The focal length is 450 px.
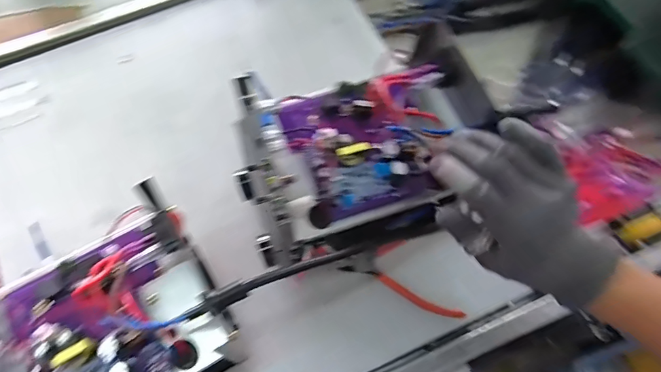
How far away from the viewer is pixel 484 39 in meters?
0.74

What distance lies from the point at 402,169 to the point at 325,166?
2.68 inches

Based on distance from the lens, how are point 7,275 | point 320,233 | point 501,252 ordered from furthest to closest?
point 7,275 → point 320,233 → point 501,252

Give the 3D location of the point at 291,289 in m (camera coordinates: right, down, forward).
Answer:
(-0.048, 0.120, 0.513)

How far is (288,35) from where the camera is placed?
2.363 ft

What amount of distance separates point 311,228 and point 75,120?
0.40 m

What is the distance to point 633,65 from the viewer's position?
27.51 inches

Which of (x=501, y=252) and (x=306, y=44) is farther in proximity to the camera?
(x=306, y=44)

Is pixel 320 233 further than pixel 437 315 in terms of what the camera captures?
No

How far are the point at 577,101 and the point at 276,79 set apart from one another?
0.44 meters

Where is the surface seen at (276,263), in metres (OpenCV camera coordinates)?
(-0.059, 0.083, 0.471)

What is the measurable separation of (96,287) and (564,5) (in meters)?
0.78

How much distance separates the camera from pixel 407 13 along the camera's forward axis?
0.78 metres

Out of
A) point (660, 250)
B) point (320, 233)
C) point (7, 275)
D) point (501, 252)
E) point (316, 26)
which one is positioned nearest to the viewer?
point (501, 252)

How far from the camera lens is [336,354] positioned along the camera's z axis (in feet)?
1.67

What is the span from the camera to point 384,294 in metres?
0.52

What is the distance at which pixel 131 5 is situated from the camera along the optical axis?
70.9 centimetres

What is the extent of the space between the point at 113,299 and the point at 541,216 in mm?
337

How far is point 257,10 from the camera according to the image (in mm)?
738

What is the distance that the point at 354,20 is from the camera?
685mm

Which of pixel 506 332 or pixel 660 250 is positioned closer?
pixel 506 332

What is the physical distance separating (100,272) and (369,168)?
25.1 centimetres

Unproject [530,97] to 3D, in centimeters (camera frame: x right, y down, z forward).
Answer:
(29.0, -13.0, 71.3)
